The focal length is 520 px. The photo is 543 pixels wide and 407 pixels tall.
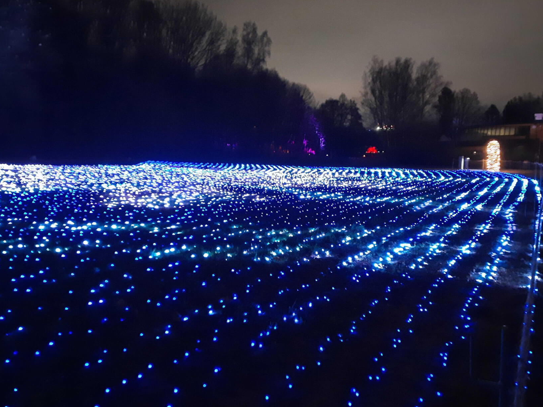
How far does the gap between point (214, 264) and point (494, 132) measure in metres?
56.1

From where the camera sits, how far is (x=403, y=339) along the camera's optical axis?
11.5 ft

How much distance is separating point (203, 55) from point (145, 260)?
31.7 m

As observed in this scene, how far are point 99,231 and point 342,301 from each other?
165 inches

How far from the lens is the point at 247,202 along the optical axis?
11.1 meters

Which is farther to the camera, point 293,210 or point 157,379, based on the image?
point 293,210

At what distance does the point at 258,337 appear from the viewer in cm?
348

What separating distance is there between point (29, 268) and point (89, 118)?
26503 millimetres

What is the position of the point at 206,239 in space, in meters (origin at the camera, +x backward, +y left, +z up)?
(-6.82, 0.85, -0.48)

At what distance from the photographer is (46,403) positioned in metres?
2.59

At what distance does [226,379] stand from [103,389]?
0.65 m

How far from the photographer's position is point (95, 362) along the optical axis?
10.0 ft

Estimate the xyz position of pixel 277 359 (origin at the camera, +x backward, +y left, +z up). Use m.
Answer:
(-3.14, -0.03, -0.95)

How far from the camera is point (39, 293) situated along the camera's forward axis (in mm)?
4343

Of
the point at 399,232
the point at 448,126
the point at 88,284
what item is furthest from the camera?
the point at 448,126

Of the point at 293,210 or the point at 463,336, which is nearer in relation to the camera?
the point at 463,336

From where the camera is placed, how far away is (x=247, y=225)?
8082mm

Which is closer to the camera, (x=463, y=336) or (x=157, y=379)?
(x=157, y=379)

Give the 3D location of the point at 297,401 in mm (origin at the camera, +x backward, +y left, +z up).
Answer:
(-2644, -132, -1013)

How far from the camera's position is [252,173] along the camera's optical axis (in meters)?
22.4

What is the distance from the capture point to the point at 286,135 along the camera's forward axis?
43124 mm

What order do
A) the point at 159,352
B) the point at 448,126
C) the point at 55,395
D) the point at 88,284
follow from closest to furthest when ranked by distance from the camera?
the point at 55,395 < the point at 159,352 < the point at 88,284 < the point at 448,126

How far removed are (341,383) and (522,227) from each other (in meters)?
6.64
